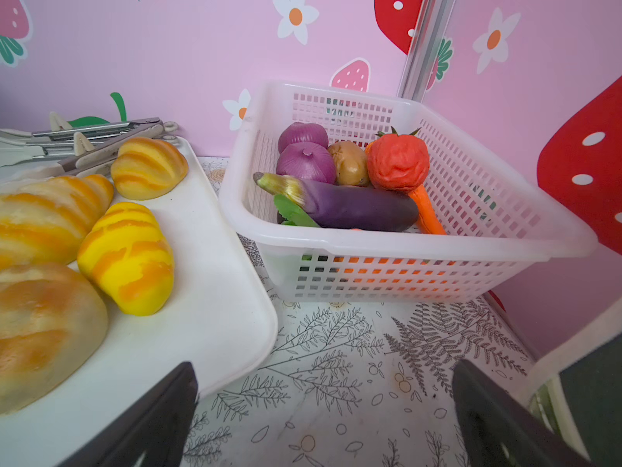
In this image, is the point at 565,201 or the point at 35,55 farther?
the point at 35,55

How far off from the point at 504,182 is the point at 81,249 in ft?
1.220

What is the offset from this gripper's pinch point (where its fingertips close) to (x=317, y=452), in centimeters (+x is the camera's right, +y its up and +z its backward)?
(0.0, -7.4, -6.4)

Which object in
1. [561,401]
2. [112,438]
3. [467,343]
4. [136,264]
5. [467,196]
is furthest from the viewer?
[467,196]

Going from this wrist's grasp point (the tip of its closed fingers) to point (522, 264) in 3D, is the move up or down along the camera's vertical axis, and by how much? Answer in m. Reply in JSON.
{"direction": "up", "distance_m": 0.028}

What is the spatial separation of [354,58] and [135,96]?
331 mm

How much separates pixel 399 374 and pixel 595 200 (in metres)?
0.221

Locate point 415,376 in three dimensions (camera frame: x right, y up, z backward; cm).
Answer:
(8.0, -10.2, -19.8)

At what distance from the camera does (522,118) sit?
0.269 m

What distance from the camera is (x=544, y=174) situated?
252 millimetres

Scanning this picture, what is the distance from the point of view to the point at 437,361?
0.208 meters

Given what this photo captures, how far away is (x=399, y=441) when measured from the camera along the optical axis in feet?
0.548

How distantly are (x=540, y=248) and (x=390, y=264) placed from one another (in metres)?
0.096

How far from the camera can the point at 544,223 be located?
0.672ft

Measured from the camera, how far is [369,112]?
42.7cm

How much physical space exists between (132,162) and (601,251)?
0.466 metres

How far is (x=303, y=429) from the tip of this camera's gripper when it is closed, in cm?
9.8

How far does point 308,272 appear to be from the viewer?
0.181 m

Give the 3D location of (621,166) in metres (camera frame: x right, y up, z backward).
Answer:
(0.251, 0.051, -0.196)

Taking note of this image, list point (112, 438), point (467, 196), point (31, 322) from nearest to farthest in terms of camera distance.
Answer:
1. point (112, 438)
2. point (31, 322)
3. point (467, 196)

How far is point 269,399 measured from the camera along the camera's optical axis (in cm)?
17.7

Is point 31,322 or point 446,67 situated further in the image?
point 446,67

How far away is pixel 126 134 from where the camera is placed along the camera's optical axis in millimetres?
352

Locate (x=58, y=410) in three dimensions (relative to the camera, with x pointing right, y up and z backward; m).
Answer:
(-0.145, -0.095, -0.161)

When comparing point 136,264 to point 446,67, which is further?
point 446,67

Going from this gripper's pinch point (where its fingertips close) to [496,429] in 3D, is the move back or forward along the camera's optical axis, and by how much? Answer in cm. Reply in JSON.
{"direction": "back", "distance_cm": 2.6}

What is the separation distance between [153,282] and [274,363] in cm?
10.4
